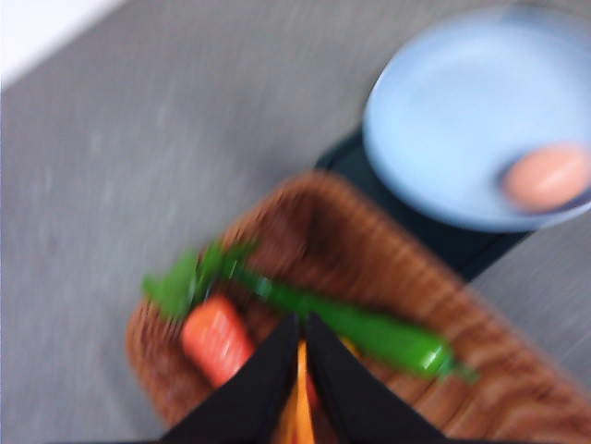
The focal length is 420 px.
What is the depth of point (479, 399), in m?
0.28
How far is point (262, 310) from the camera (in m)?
0.34
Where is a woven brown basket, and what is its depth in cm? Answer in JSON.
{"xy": [327, 242], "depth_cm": 34.3}
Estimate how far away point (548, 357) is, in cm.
29.7
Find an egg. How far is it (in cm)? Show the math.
Position in the image: (552, 175)
Edge pixels: (535, 149), (563, 204)
Size in pixels = sqrt((563 - 535)**2 + (204 - 149)**2) = 62 px
Real size ~ 4.5 cm
Depth = focal length * real size / size in pixels = 420 * 4.5 / 62 = 30.5 cm
